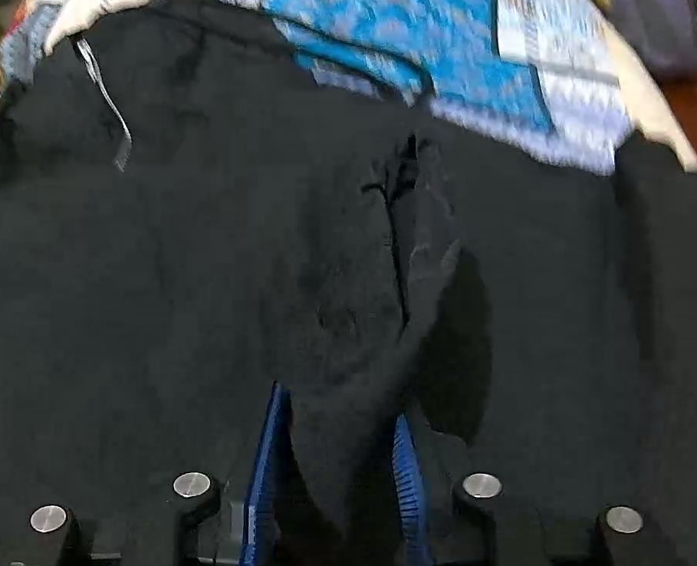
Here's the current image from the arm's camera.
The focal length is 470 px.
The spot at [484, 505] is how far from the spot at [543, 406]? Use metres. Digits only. 0.103
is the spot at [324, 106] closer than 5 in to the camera No
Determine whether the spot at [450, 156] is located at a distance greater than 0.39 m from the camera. No
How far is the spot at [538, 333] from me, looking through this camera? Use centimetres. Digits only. 17.7
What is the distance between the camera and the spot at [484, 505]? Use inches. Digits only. 2.8
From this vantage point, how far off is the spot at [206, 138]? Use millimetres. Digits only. 225
